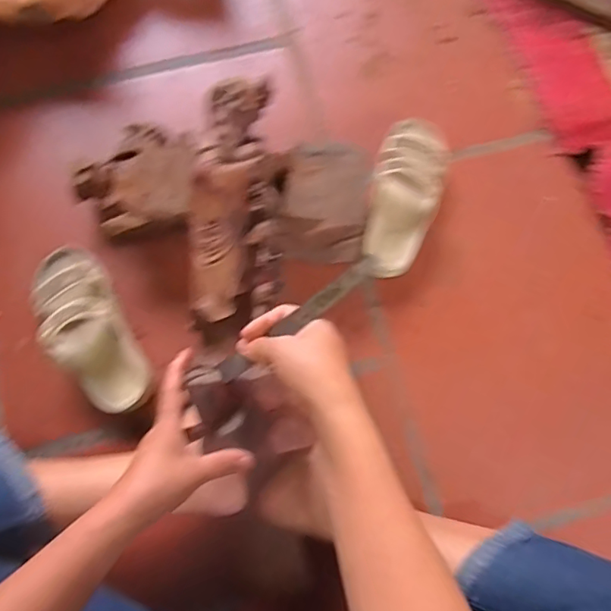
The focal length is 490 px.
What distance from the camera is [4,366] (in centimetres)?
62.6

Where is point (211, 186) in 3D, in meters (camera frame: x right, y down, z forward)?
(-0.093, -0.117, 0.491)

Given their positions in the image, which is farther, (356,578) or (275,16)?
(275,16)

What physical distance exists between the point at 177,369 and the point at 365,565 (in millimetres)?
236

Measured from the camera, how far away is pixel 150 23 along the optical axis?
0.778 meters

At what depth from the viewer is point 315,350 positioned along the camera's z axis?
377 millimetres

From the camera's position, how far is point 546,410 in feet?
2.175

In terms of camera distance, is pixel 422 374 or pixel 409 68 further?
pixel 409 68

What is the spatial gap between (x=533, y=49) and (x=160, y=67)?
1.888 ft

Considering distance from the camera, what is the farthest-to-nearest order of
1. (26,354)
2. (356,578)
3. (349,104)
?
1. (349,104)
2. (26,354)
3. (356,578)

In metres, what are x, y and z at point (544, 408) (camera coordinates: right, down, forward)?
(0.326, 0.142, 0.663)

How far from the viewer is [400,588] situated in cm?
31.0

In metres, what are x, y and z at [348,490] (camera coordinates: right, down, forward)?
(0.030, 0.130, 0.336)

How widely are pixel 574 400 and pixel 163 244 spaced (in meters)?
0.586

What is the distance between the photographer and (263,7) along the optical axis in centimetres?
80.5

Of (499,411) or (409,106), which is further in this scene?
(409,106)

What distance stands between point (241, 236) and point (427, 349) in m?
0.312

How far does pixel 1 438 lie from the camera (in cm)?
49.6

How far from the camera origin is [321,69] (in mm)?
761

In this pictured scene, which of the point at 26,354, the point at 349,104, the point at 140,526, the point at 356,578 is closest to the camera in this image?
the point at 356,578

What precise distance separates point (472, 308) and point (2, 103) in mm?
736

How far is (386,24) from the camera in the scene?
2.552ft

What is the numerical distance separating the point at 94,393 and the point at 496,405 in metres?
0.527
